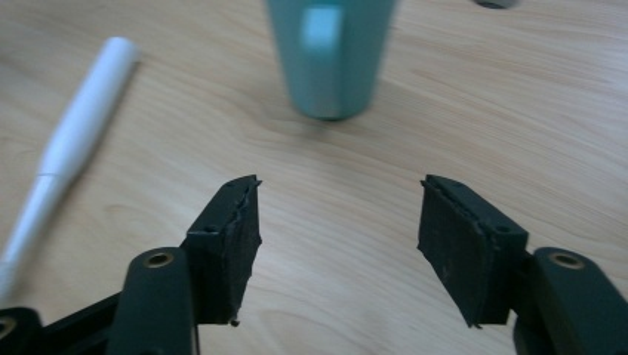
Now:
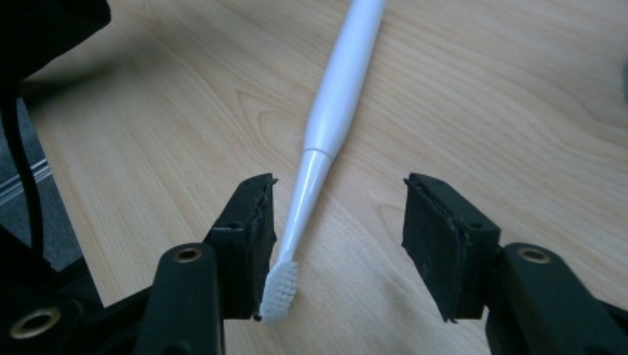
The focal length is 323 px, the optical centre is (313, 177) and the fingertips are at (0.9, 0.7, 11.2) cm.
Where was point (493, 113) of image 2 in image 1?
[205, 123]
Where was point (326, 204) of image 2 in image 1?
[61, 215]
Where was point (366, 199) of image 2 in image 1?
[100, 204]
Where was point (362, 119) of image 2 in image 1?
[106, 143]
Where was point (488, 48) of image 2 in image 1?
[213, 75]
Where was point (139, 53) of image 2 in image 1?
out of view
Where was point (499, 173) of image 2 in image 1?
[200, 166]
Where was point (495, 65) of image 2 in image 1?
[214, 88]
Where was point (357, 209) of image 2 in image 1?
[91, 213]
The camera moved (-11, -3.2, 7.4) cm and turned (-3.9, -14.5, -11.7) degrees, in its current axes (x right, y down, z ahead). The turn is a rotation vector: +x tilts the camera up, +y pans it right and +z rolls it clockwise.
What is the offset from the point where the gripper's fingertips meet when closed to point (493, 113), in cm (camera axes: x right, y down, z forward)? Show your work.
In image 1: (205, 123)
Lens distortion: small
Corrected for the turn = (205, 123) rotated by (3.9, 14.5, 11.7) degrees = (304, 91)
Shift in x = 304 - 493 = -189 px
Pixels from centre = 304 - 313 = -9 px
Depth = (focal length · move right - pixels from centre · move ahead) / shift = (323 · (-11) - (-9) · 7.4) / (-189) = (-3553 - (-66.6)) / (-189) = -3486.4 / (-189) = 18.4 cm
Right of the camera ≈ 10.4 cm
Down from the camera ≈ -3.7 cm
From the fingertips = (right, down, depth) - fingertips = (10.4, -3.7, 18.4) - (0.9, 0.7, 11.2) = (9.5, -4.4, 7.2) cm
Between the fingers? no
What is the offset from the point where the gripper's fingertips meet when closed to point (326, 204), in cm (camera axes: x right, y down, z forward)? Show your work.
In image 1: (61, 215)
Lens distortion: small
Corrected for the turn = (61, 215) rotated by (3.9, 14.5, 11.7) degrees = (173, 152)
Shift in x = 173 - 326 = -153 px
Pixels from centre = 173 - 313 = -140 px
Depth = (focal length · move right - pixels from centre · move ahead) / shift = (323 · (-11) - (-140) · 7.4) / (-153) = (-3553 - (-1036)) / (-153) = -2517 / (-153) = 16.5 cm
Right of the camera = (x - centre x) · depth / focal length = (326 - 313) · 16.5 / 323 = 0.7 cm
Down from the camera = (y - centre y) · depth / focal length = (204 - 177) · 16.5 / 323 = 1.4 cm
From the fingertips = (right, down, depth) - fingertips = (0.7, 1.4, 16.5) - (0.9, 0.7, 11.2) = (-0.2, 0.7, 5.3) cm
Between the fingers? no
